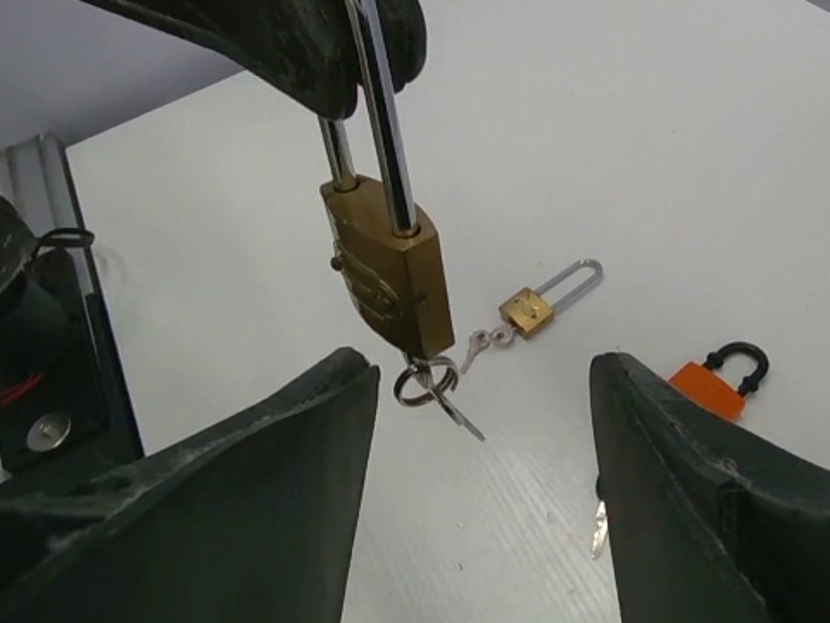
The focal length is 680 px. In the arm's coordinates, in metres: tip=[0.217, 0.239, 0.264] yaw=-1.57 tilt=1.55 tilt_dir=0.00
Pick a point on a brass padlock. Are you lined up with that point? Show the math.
Brass padlock: at (390, 275)
Where the gripper would land, going straight down: (481, 362)
Error right in the image: about -0.010 m
Error up in the image: about -0.004 m
Image right, in the arm's axes = (cos(yaw), sin(yaw)) = (cos(-1.57), sin(-1.57)) = (0.001, -1.000)
Image up, in the arm's axes = (-sin(yaw), cos(yaw)) = (1.000, 0.001)
Move = error right * image right + error up * image up = -0.010 * (0.001, -1.000) + (-0.004) * (1.000, 0.001) = (-0.004, 0.010) m
Goal = tip + move = (0.217, 0.239) + (-0.004, 0.010) = (0.213, 0.249) m
Distance to move = sqrt((-0.004)^2 + 0.010^2) = 0.011 m
Lined up (within 0.02 m)? 0.011 < 0.02, so yes
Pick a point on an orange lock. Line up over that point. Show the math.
Orange lock: at (710, 382)
Where the gripper would land, going straight down: (481, 362)
Error right in the image: about 0.101 m
Error up in the image: about 0.128 m (as if seen from straight overhead; perspective puts the point's pixel below the landing spot)
Image right, in the arm's axes = (cos(yaw), sin(yaw)) = (cos(-1.57), sin(-1.57)) = (0.001, -1.000)
Image up, in the arm's axes = (-sin(yaw), cos(yaw)) = (1.000, 0.001)
Move = error right * image right + error up * image up = 0.101 * (0.001, -1.000) + 0.128 * (1.000, 0.001) = (0.128, -0.101) m
Goal = tip + move = (0.217, 0.239) + (0.128, -0.101) = (0.345, 0.138) m
Distance to move = sqrt(0.128^2 + (-0.101)^2) = 0.163 m
Lined up to begin with (within 0.02 m)? 0.163 >= 0.02, so no
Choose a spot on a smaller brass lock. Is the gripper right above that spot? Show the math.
Smaller brass lock: at (532, 313)
Where the gripper would land, going straight down: (481, 362)
Error right in the image: about -0.004 m
Error up in the image: about 0.194 m
Image right, in the arm's axes = (cos(yaw), sin(yaw)) = (cos(-1.57), sin(-1.57)) = (0.001, -1.000)
Image up, in the arm's axes = (-sin(yaw), cos(yaw)) = (1.000, 0.001)
Move = error right * image right + error up * image up = -0.004 * (0.001, -1.000) + 0.194 * (1.000, 0.001) = (0.194, 0.004) m
Goal = tip + move = (0.217, 0.239) + (0.194, 0.004) = (0.411, 0.243) m
Distance to move = sqrt(0.194^2 + 0.004^2) = 0.194 m
Lined up (within 0.02 m)? 0.194 >= 0.02, so no
